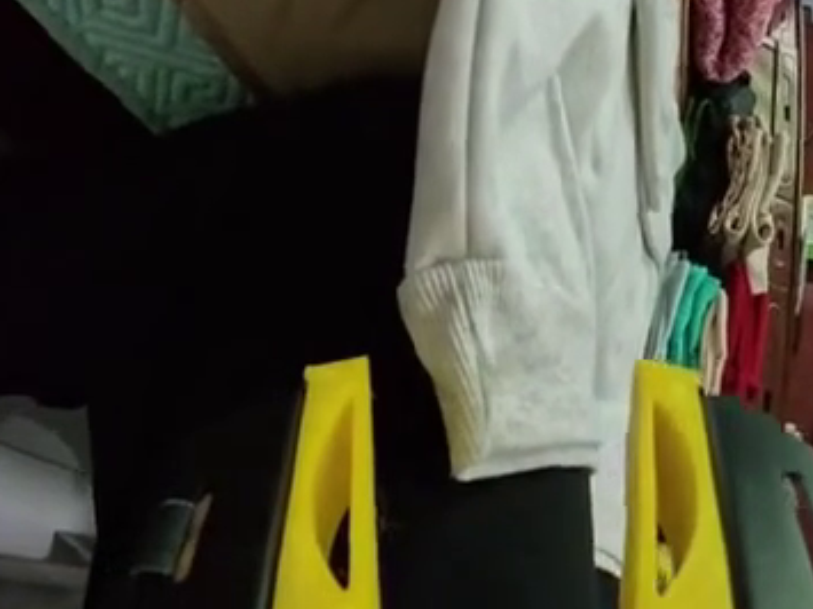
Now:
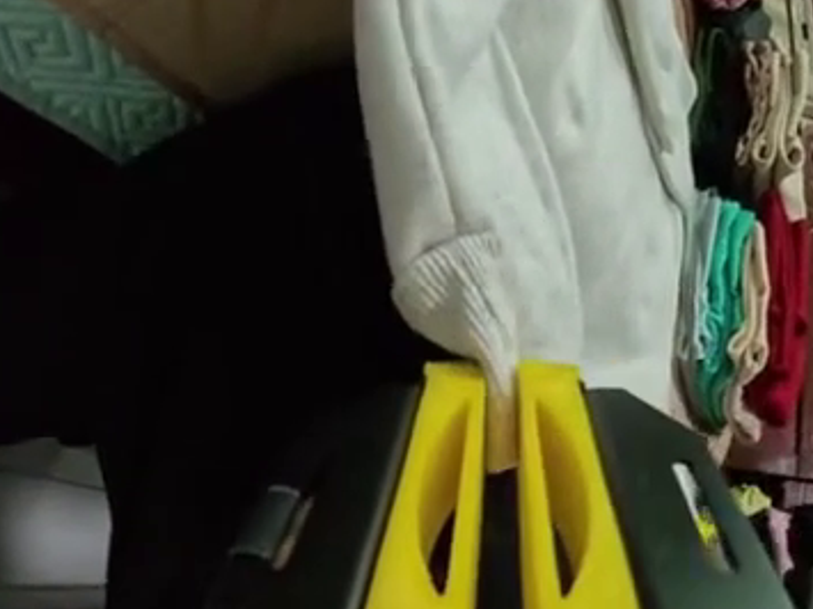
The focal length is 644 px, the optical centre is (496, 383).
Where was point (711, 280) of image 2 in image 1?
[672, 339]
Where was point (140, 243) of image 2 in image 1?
[174, 213]
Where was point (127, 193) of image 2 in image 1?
[163, 162]
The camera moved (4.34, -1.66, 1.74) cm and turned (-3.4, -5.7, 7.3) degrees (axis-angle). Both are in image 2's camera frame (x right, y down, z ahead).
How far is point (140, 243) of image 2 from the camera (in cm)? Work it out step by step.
Match in image 1: (174, 213)
Lens distortion: too large to triangulate
Depth by eye: about 35.1 cm
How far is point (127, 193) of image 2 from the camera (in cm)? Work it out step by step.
Match in image 1: (163, 162)
Lens distortion: too large to triangulate
Depth by eye: about 37.1 cm
